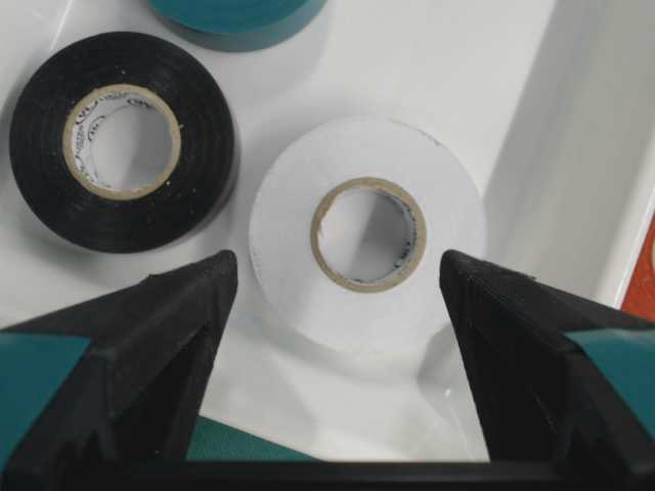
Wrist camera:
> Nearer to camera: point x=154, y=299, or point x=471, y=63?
Point x=154, y=299
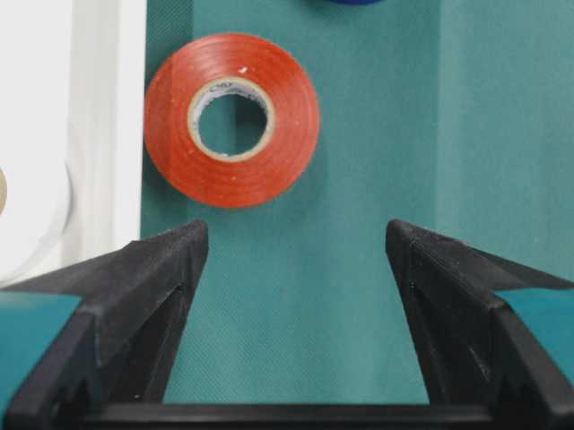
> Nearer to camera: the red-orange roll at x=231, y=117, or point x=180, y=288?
Point x=180, y=288
